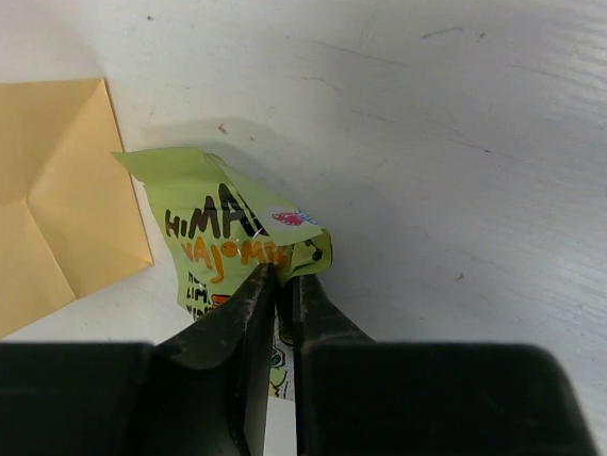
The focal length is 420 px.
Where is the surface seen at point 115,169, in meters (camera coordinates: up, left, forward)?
(0.023, 0.075, 0.166)

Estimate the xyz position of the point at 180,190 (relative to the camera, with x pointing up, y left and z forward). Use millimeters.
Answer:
(14, 45, 151)

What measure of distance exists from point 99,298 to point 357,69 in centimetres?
16.6

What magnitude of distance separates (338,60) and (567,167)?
7.0cm

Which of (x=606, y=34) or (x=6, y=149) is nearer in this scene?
(x=606, y=34)

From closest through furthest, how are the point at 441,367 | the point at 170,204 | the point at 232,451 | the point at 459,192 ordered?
the point at 441,367, the point at 232,451, the point at 459,192, the point at 170,204

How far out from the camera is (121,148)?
6.65 inches

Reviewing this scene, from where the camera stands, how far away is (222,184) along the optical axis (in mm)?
142

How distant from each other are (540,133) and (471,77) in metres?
0.024

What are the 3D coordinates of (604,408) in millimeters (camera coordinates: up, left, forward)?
(-54, -91, 125)

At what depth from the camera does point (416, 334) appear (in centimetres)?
14.3

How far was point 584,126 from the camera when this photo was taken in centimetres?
10.6

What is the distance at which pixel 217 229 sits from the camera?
14.5cm

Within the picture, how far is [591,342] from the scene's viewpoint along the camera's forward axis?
12.1 cm

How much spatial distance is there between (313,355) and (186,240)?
0.401 feet

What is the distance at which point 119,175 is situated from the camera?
16.7 centimetres

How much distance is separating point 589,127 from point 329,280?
0.293ft

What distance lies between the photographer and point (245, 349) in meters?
0.083

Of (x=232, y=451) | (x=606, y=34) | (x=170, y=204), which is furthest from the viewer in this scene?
(x=170, y=204)

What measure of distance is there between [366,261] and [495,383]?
11.0 centimetres

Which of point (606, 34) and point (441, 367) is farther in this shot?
point (606, 34)

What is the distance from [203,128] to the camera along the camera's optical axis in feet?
0.498

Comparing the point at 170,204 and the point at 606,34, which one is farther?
the point at 170,204
